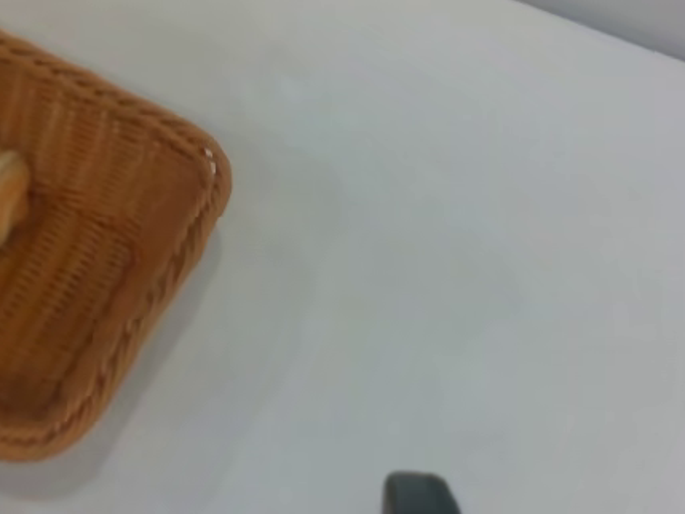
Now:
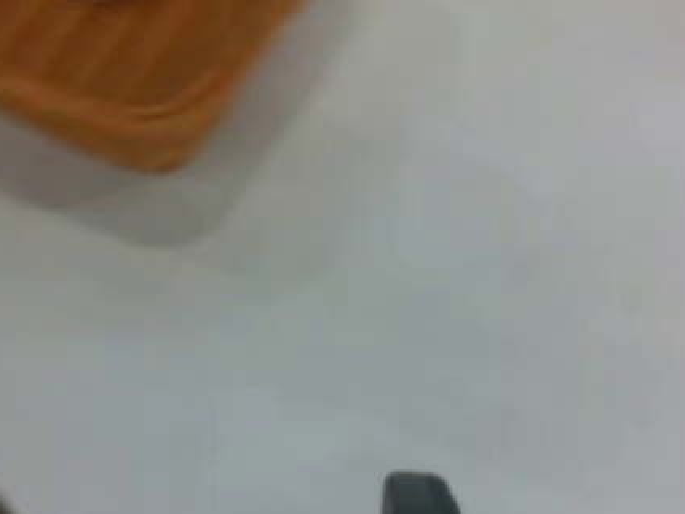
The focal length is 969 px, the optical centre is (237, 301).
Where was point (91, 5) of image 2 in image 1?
out of view
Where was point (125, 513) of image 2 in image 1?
out of view
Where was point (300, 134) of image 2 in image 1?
[163, 380]
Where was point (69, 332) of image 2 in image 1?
out of view
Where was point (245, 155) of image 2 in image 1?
[111, 404]
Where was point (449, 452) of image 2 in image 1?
out of view
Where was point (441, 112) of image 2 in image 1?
[289, 353]
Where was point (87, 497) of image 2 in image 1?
out of view
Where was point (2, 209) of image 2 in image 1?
out of view
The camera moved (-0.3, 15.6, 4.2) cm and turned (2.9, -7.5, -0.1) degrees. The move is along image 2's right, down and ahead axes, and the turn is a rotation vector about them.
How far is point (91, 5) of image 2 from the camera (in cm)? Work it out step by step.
In image 1: out of view, so can't triangulate
Depth by eye: about 51.1 cm
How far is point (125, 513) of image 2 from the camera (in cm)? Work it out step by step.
In image 1: out of view, so can't triangulate
Depth by eye: about 40.6 cm
